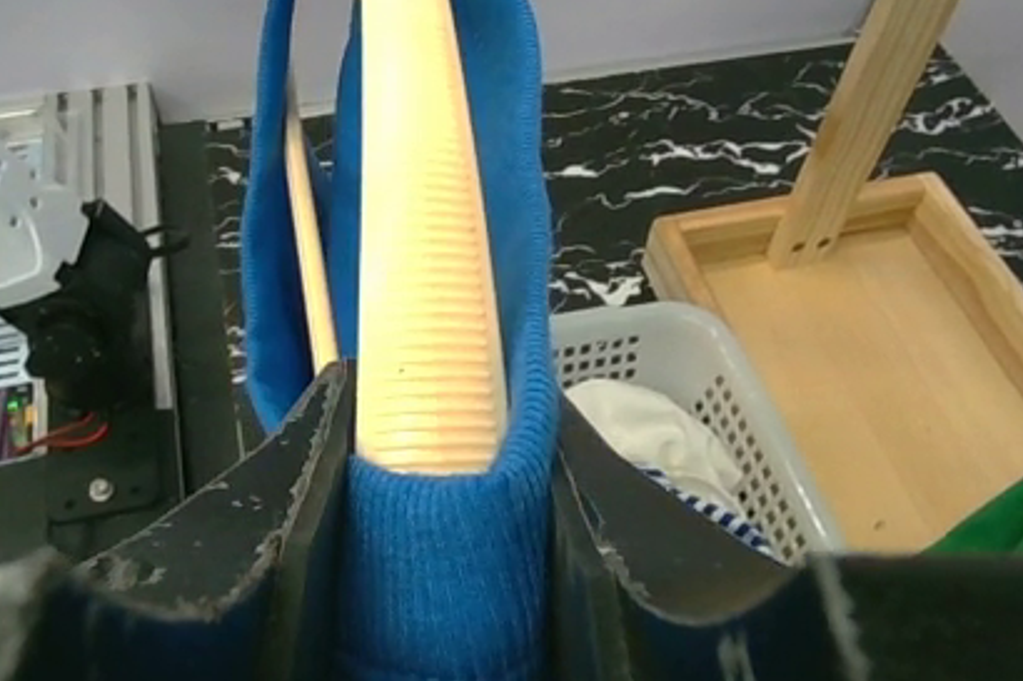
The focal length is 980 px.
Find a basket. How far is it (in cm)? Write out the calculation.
Position in the image: (672, 350)
Endpoints: (586, 310), (818, 491)
Apparent span = sqrt((818 - 586)**2 + (491 - 310)**2) = 294 px
Actual span ~ 16.5 cm
Depth = focal length * actual span / apparent span = 980 * 16.5 / 294 = 55.0 cm
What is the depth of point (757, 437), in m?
0.554
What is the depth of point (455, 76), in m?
0.131
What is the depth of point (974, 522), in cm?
54.8
